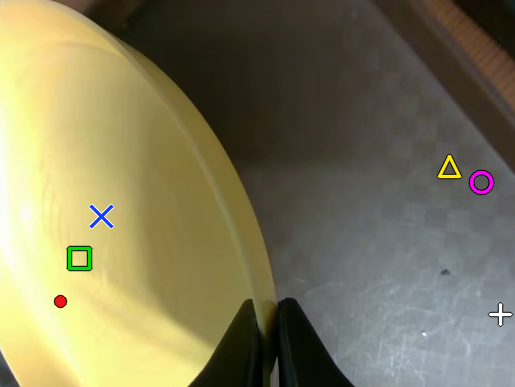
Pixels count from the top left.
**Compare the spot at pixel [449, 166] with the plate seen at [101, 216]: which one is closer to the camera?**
The plate seen at [101, 216]

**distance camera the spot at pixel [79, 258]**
Around 15.4cm

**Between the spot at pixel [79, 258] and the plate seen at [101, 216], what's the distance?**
Around 2.5cm

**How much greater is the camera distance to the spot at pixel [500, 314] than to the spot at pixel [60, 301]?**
Around 3.0cm

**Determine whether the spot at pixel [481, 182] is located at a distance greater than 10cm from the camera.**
Yes

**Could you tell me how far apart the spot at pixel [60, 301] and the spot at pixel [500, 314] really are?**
Around 23.2cm

